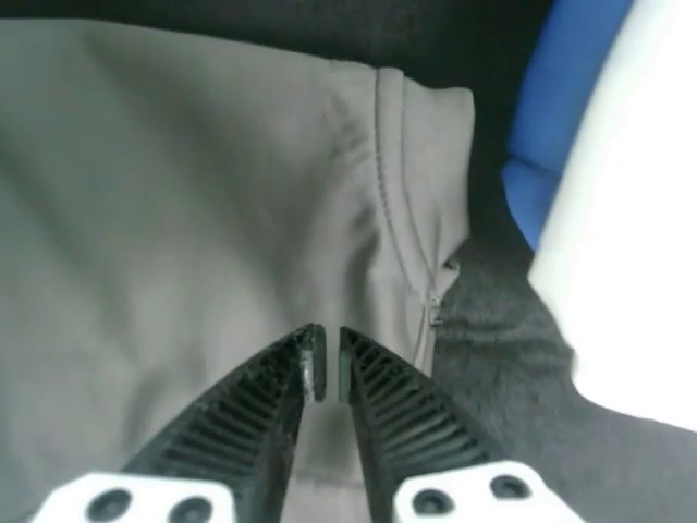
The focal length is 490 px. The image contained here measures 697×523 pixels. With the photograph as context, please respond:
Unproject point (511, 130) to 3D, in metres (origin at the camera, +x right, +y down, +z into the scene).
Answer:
(0.053, -0.039, 0.157)

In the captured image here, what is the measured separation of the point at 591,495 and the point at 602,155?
135 millimetres

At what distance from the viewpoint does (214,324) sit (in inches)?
6.30

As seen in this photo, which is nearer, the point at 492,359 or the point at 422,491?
the point at 422,491

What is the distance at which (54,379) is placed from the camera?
0.16 m

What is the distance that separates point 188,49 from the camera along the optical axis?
0.15m

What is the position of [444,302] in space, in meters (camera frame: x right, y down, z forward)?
(0.035, 0.017, 0.169)

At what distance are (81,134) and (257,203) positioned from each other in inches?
2.28

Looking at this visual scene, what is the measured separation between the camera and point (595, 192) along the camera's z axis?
114 millimetres

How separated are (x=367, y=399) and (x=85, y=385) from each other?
108mm

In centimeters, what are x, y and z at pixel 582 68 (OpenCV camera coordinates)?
(6.3, -4.9, 13.2)

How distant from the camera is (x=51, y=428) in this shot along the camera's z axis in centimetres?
16.2

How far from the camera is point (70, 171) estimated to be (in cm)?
15.6

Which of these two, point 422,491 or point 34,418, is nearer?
point 422,491

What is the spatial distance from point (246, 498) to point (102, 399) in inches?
4.14

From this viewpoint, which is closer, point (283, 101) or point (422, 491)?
point (422, 491)

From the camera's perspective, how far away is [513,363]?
17.5cm

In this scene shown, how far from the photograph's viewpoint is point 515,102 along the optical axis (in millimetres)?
164

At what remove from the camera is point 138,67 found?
0.15 meters

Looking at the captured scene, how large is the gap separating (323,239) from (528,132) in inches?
2.72

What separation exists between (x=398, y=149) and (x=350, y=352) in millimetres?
70
